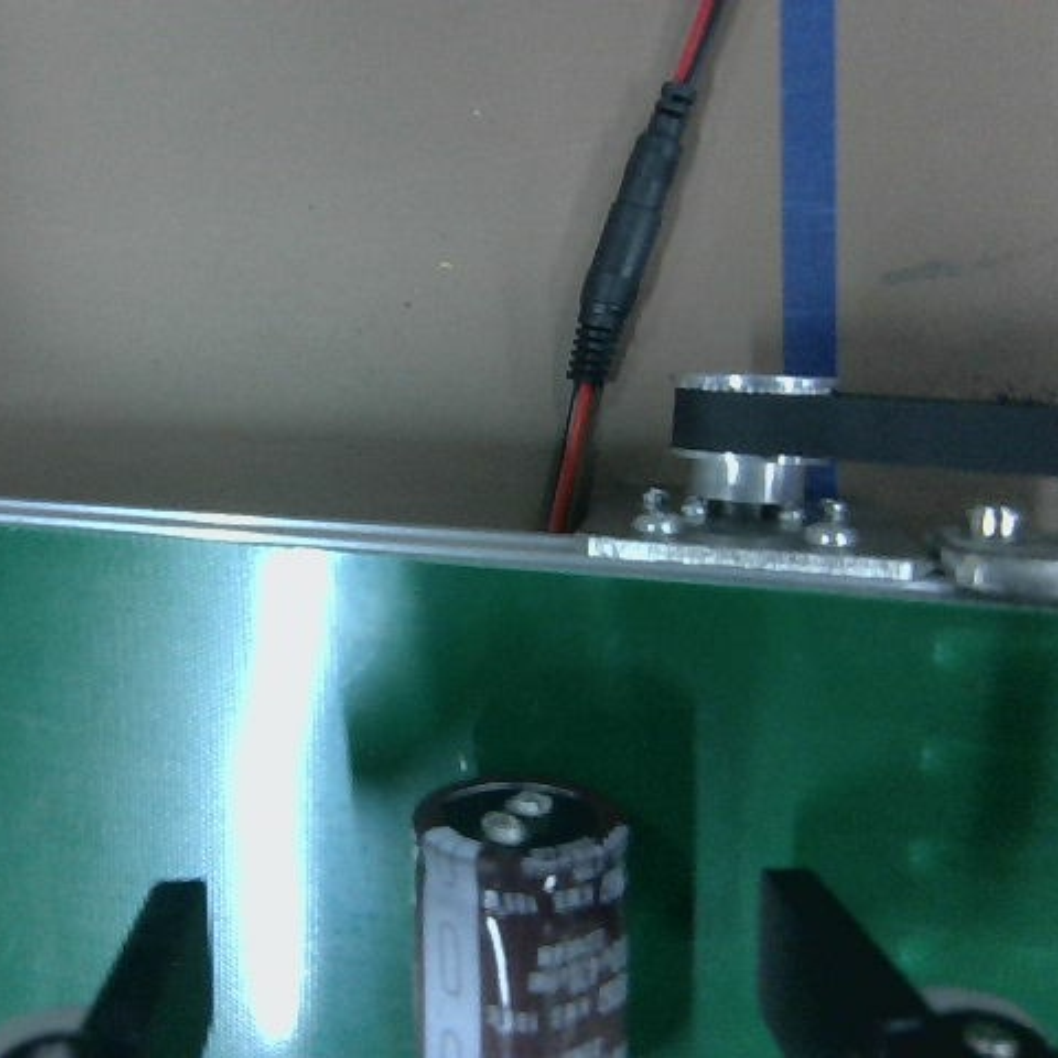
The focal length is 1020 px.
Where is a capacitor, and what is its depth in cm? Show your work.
Position in the image: (521, 860)
Edge pixels: (417, 919), (624, 919)
Span in pixels = 624 - 417 = 207 px
Real span ≈ 2.9 cm
Depth = focal length * real span / span in pixels = 1020 * 2.9 / 207 = 14.3 cm
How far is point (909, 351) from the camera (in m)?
0.200
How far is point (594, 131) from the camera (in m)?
0.211
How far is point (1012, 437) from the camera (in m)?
0.148
